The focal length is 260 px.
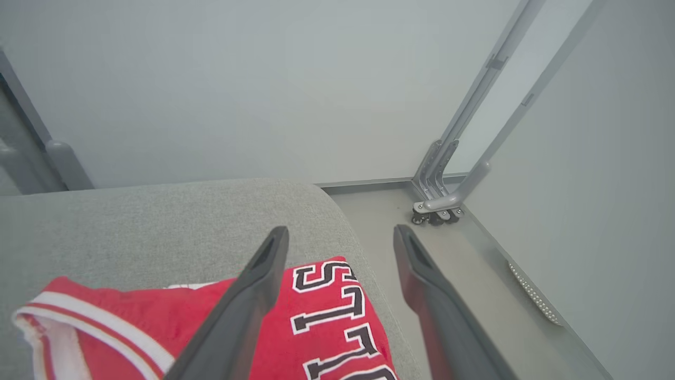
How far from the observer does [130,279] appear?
0.702ft

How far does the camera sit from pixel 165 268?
0.227 meters

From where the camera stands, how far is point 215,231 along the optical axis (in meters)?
0.264

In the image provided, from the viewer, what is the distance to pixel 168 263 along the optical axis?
0.230 m

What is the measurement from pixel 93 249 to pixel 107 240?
13 millimetres

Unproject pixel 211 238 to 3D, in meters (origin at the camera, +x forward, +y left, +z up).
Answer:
(0.257, 0.124, -0.028)

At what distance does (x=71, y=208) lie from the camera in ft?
0.830

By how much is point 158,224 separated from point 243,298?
0.243m

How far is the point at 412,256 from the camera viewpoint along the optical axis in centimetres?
8.5

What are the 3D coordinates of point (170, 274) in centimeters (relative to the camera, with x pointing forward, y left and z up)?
(22.4, 14.5, -5.5)

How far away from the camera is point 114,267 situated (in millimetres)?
218

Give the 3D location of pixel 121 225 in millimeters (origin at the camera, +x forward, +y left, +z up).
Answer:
(249, 211, -14)

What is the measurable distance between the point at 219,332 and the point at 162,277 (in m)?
0.203

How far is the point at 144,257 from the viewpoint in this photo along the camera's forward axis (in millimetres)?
229

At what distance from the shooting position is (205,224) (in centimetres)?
26.9
